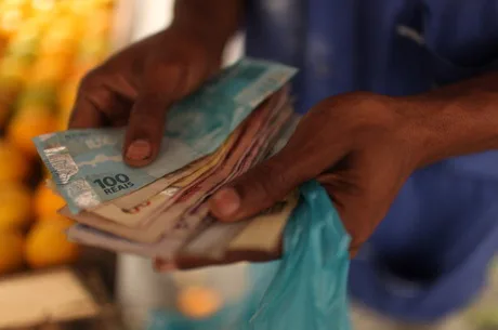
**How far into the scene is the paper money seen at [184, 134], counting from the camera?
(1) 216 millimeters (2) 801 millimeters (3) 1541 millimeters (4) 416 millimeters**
(4) 416 millimeters

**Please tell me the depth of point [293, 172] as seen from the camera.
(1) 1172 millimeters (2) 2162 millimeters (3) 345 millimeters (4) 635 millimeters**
(3) 345 millimeters

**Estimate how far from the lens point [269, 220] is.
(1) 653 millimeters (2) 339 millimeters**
(2) 339 millimeters

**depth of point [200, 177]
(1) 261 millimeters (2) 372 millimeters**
(2) 372 millimeters

